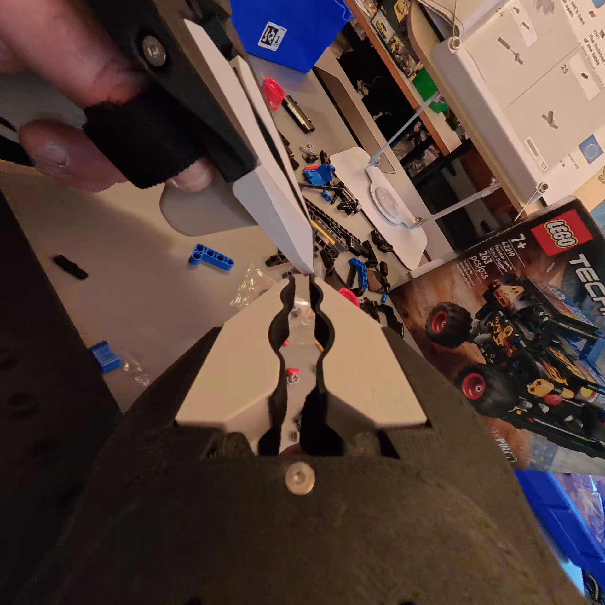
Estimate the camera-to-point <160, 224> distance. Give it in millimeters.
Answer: 187
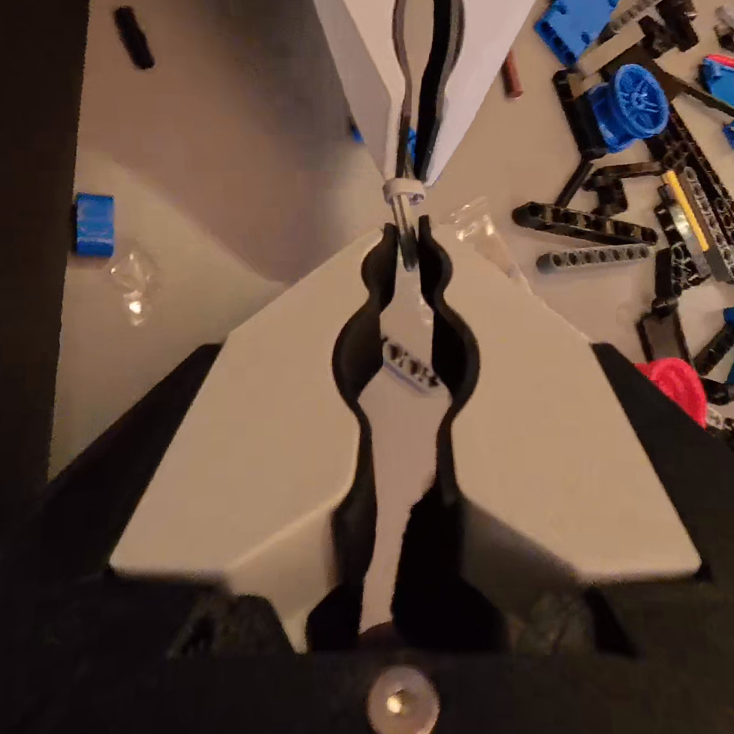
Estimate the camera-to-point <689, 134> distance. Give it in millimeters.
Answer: 258
